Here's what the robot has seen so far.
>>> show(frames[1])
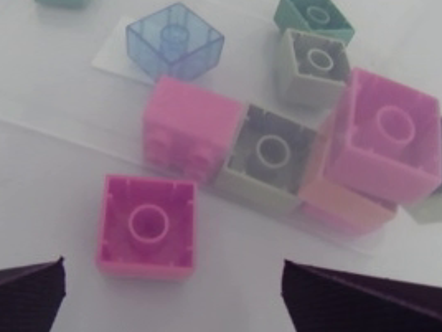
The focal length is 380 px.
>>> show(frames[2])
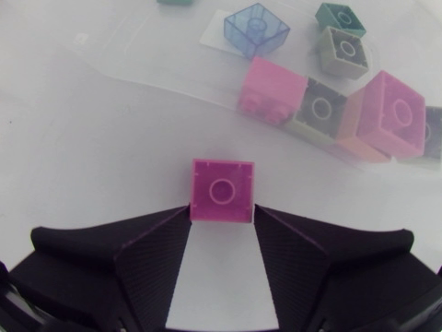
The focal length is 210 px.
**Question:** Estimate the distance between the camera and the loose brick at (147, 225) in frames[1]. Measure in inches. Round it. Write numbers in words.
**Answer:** Five inches.

